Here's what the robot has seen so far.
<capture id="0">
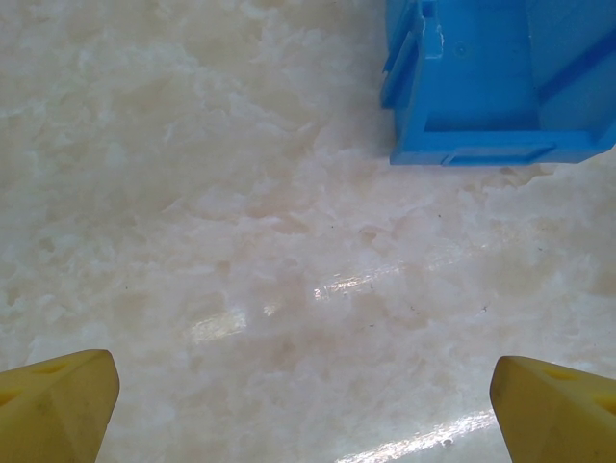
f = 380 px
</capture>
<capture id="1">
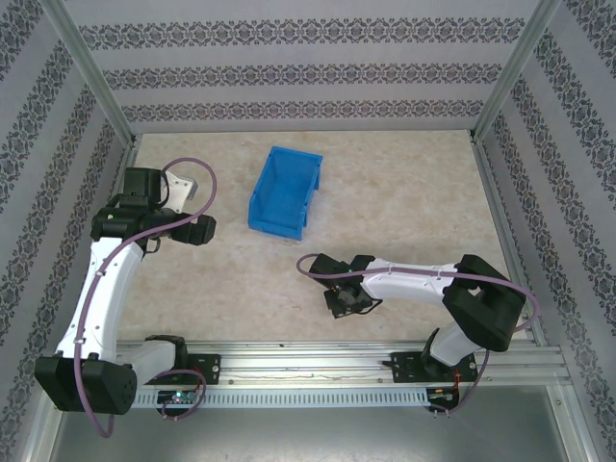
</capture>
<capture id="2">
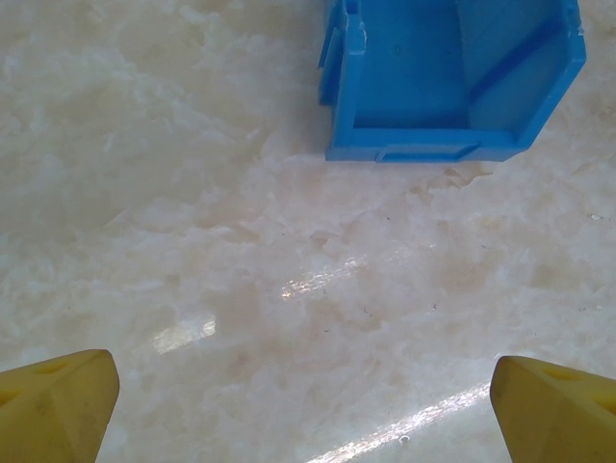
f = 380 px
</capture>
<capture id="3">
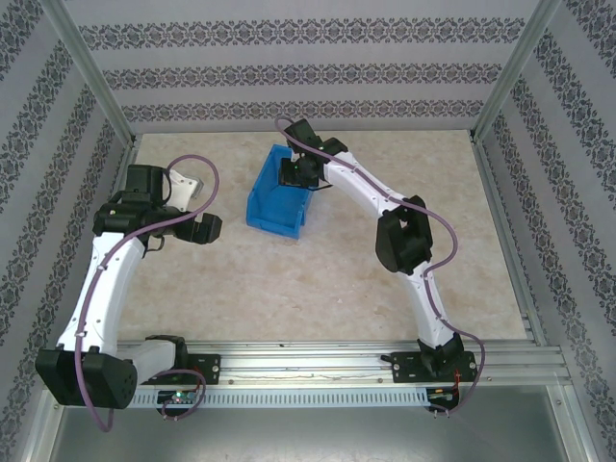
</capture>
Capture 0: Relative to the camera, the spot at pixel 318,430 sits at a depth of 29.4 cm.
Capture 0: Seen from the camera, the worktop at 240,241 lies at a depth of 31.4 cm.
